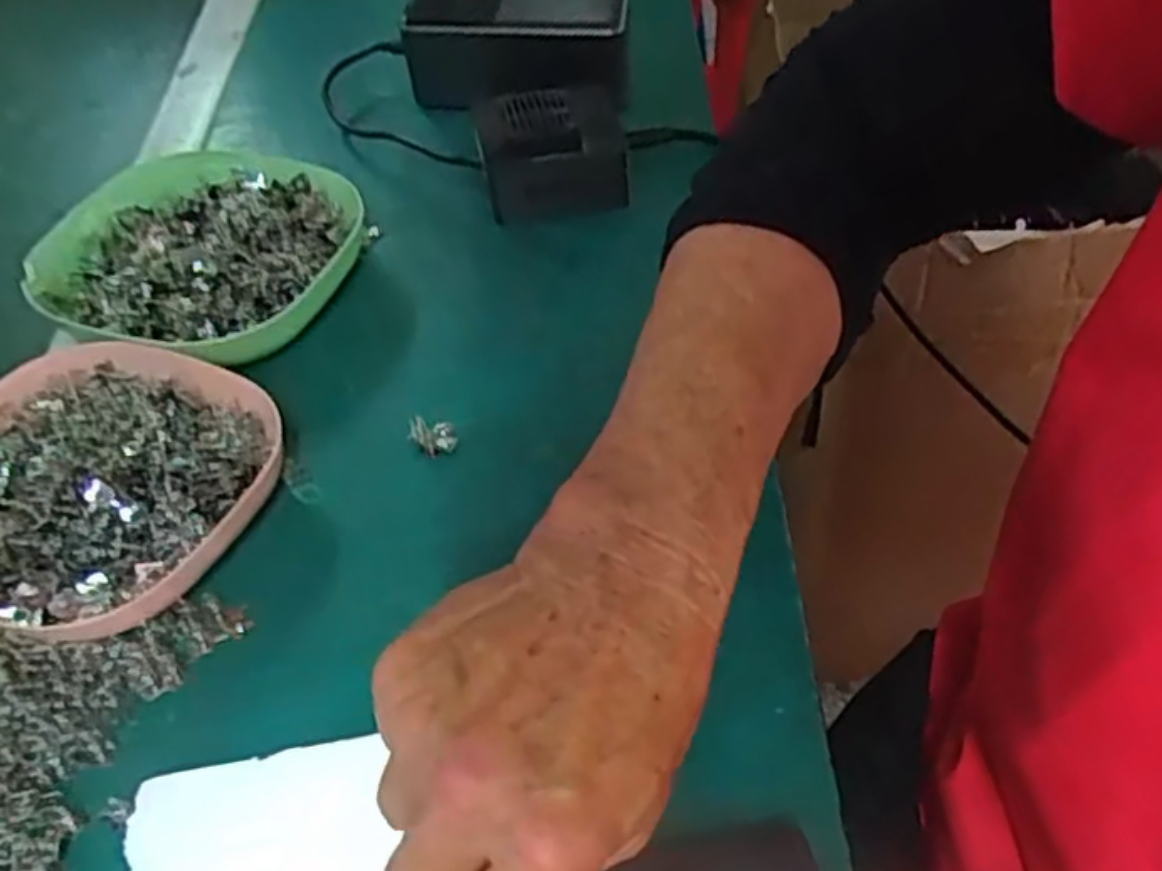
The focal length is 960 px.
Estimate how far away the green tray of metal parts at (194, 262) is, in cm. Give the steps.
Endpoints: (51, 227), (346, 281)
True span ~ 14.9 cm
Apparent span = sqrt((346 - 51)**2 + (281 - 227)**2) = 300 px
Distance from the camera = focal length * true span / apparent span = 960 * 14.9 / 300 = 47.7 cm
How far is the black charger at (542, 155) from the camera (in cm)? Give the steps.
Endpoints: (481, 163), (626, 143)
True span ~ 8.1 cm
Apparent span = sqrt((626 - 481)**2 + (163 - 143)**2) = 146 px
Distance from the camera = focal length * true span / apparent span = 960 * 8.1 / 146 = 53.3 cm
